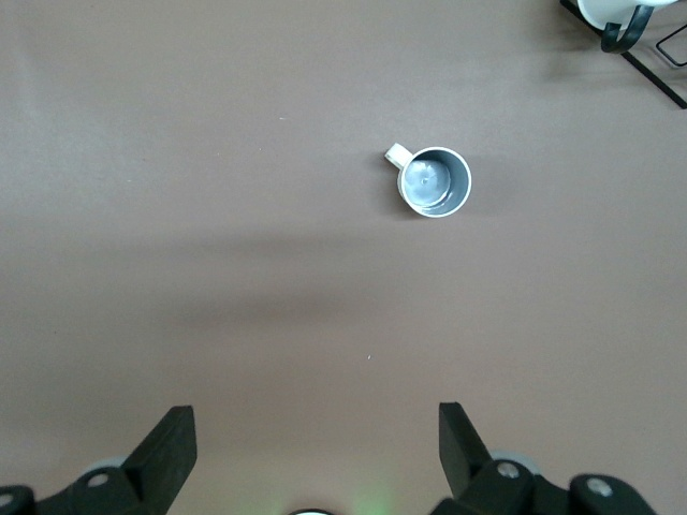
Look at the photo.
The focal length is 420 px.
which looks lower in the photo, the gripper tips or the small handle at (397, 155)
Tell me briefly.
In the photo, the gripper tips appear lower than the small handle at (397, 155).
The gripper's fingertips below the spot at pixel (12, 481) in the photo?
No.
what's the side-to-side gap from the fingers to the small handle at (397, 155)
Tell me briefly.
Close to 8.3 centimetres to the right.
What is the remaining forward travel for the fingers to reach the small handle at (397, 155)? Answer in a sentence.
It's 40.8 centimetres.
